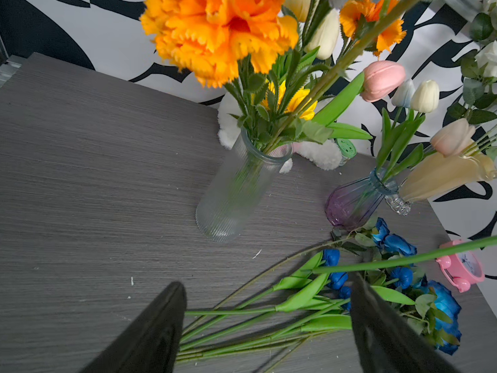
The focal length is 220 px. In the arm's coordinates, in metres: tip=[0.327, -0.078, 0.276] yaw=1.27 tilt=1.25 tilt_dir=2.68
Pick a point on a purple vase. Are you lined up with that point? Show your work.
Purple vase: pixel (349, 207)
Going straight down, the gripper lands at: (172, 356)
Gap right in the picture ~ 0.283 m
Gap up in the picture ~ 0.229 m
Picture right, in the arm's axes = (cos(yaw), sin(yaw)) = (cos(1.27), sin(1.27)) = (0.296, 0.955)
Picture up, in the arm's axes = (-sin(yaw), cos(yaw)) = (-0.955, 0.296)
Move = gap right * picture right + gap up * picture up = 0.283 * (0.296, 0.955) + 0.229 * (-0.955, 0.296) = (-0.135, 0.338) m
Target = tip + move = (0.327, -0.078) + (-0.135, 0.338) = (0.192, 0.260) m
Length of the move = sqrt((-0.135)**2 + 0.338**2) = 0.364 m
Lined up (within 0.02 m)? 0.364 >= 0.02, so no
